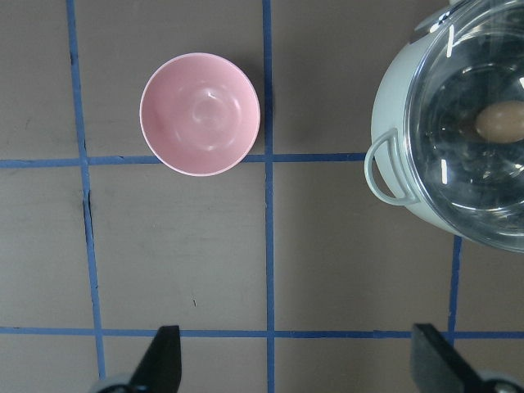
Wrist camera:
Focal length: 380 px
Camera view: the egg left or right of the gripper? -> right
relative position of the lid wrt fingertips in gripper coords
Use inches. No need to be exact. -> right 8 in / up 5 in / forward 10 in
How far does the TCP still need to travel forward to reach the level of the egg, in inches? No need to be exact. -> ~9 in
